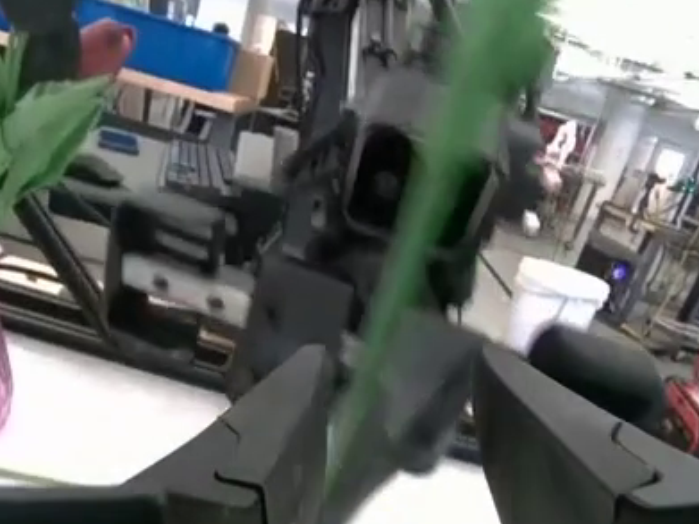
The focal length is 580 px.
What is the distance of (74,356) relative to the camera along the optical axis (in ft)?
1.915

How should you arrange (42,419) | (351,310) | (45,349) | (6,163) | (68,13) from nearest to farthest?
(351,310) < (68,13) < (6,163) < (42,419) < (45,349)

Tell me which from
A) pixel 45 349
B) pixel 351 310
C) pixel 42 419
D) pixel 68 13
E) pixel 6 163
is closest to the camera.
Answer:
pixel 351 310

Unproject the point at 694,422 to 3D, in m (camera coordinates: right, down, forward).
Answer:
(1.455, 0.679, 2.399)

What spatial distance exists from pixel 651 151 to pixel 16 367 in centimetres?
465.9

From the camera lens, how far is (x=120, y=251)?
184mm

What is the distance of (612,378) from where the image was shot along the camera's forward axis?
0.565ft

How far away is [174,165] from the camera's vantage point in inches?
44.85

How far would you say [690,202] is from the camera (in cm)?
419.4

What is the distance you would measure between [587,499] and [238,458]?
0.039 meters

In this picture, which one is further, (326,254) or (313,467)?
(326,254)

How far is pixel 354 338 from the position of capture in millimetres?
168

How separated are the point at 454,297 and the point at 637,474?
132mm

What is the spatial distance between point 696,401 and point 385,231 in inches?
110.35

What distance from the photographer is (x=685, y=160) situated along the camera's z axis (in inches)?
166.20

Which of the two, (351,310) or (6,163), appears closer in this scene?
(351,310)

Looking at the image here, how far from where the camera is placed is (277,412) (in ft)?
0.246

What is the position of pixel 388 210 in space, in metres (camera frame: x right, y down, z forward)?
(0.013, -0.016, 0.186)

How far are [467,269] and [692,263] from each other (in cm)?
467.2

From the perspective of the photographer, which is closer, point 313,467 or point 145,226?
point 313,467

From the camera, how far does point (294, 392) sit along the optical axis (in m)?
0.082

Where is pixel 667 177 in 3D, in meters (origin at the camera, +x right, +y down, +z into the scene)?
(2.358, -0.621, 4.267)

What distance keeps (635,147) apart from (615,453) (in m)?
4.868
